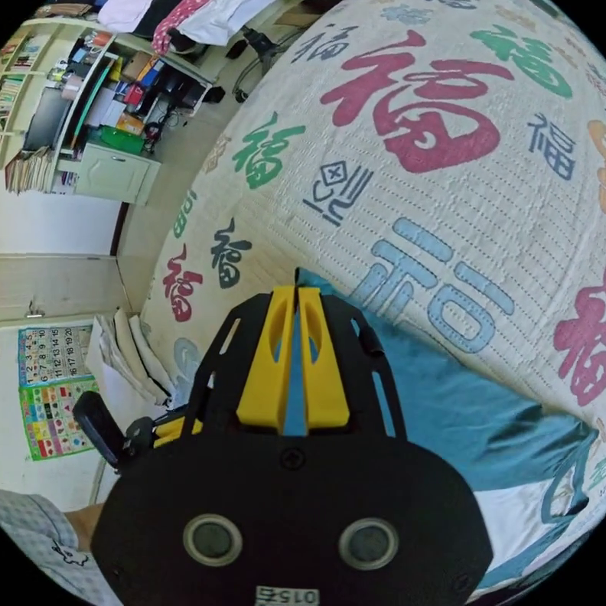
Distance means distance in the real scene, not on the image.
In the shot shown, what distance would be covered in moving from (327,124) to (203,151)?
1160 mm

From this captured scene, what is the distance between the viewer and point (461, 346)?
15.7 centimetres

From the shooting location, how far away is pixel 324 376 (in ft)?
0.24

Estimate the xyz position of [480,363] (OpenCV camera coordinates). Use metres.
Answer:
(0.156, 0.054, 0.149)

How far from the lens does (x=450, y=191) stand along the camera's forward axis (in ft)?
0.49

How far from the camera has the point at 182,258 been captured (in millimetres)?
339

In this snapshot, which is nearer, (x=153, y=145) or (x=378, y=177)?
(x=378, y=177)

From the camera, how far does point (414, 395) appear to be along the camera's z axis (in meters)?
0.17

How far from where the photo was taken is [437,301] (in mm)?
165

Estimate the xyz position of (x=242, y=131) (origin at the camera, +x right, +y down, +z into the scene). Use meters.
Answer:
(-0.093, -0.269, 0.266)

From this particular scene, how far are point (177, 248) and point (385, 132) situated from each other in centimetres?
37.1

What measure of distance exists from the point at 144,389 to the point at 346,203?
453 millimetres

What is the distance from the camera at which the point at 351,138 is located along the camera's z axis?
0.620 ft

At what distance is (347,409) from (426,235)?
0.17 metres

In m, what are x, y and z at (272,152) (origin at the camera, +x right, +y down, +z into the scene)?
(-0.039, -0.196, 0.239)

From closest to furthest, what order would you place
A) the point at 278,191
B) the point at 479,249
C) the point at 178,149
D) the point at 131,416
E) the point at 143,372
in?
the point at 479,249, the point at 278,191, the point at 131,416, the point at 143,372, the point at 178,149

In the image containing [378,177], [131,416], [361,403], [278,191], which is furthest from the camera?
[131,416]

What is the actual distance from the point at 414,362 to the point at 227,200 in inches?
12.14

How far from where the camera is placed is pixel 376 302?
0.621 ft

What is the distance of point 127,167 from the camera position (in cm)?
104.6

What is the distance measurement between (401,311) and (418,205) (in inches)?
3.81

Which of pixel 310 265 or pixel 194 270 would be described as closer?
pixel 310 265

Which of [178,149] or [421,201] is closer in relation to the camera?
[421,201]
